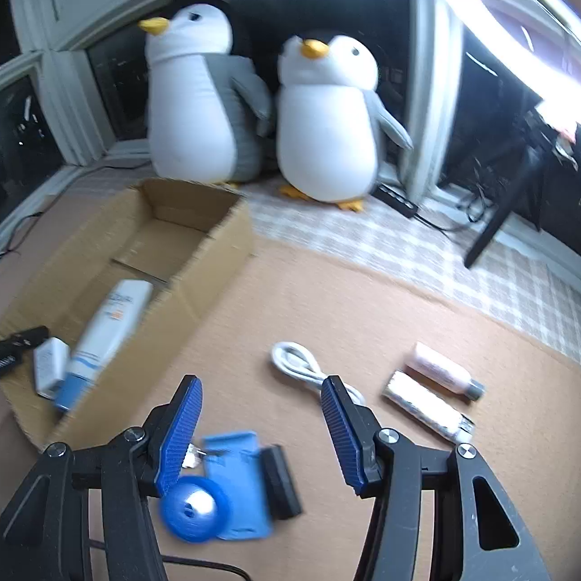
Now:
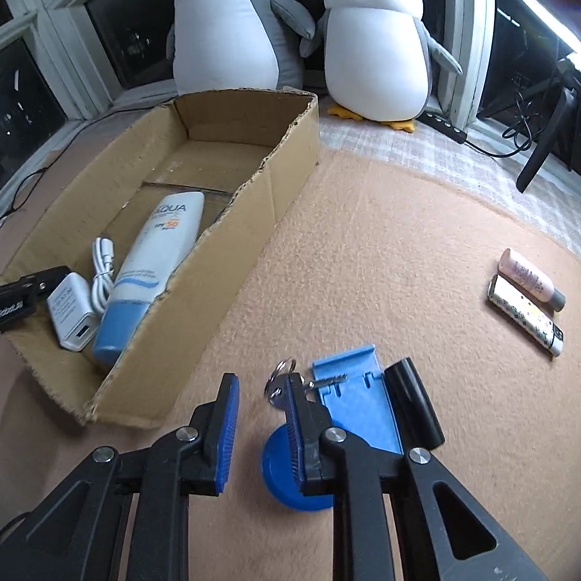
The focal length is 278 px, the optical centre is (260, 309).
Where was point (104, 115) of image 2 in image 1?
[96, 166]
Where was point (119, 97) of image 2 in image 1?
[112, 148]
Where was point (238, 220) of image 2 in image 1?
[150, 330]
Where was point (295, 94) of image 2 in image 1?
[230, 193]
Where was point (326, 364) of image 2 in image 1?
[214, 440]
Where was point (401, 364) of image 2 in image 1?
[271, 449]
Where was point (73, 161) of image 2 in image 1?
[63, 214]
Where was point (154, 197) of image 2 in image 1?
[116, 277]
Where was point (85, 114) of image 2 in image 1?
[81, 160]
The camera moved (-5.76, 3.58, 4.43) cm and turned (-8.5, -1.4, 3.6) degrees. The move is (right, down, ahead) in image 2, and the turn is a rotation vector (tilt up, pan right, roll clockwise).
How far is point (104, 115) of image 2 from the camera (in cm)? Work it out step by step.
In image 1: (96, 166)
Lens distortion: too large to triangulate
Estimated depth ~ 43.4 cm
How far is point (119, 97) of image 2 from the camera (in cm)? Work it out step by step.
In image 1: (112, 148)
Lens distortion: too large to triangulate
Estimated depth ~ 43.7 cm
